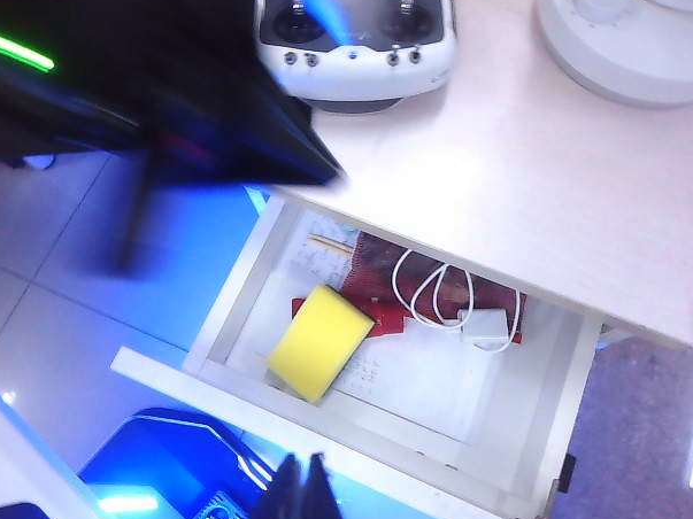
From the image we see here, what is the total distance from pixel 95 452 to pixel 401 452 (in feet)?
2.79

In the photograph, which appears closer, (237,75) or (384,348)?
(237,75)

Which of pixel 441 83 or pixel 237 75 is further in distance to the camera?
pixel 441 83

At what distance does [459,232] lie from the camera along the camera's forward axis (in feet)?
1.43

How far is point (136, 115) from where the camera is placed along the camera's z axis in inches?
6.90

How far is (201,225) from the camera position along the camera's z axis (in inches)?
49.35

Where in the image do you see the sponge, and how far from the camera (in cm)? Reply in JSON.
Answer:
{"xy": [318, 342], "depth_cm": 53.1}

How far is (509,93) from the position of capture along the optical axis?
47.5cm

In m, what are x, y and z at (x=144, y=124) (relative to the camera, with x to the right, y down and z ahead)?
(-0.068, -0.046, 0.178)

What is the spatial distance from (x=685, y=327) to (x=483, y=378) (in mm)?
206

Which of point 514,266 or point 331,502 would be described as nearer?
point 331,502

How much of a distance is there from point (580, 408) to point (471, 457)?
0.70m

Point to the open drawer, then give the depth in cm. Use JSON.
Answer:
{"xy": [556, 380], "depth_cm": 51.8}

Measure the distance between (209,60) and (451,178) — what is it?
303 mm

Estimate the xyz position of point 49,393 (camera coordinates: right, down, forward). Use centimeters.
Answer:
(-64.1, 28.9, 114.1)

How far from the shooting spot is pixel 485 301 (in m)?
0.56

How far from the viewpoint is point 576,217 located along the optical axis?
1.429ft

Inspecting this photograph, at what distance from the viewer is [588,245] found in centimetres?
42.8

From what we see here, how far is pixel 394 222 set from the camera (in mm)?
440
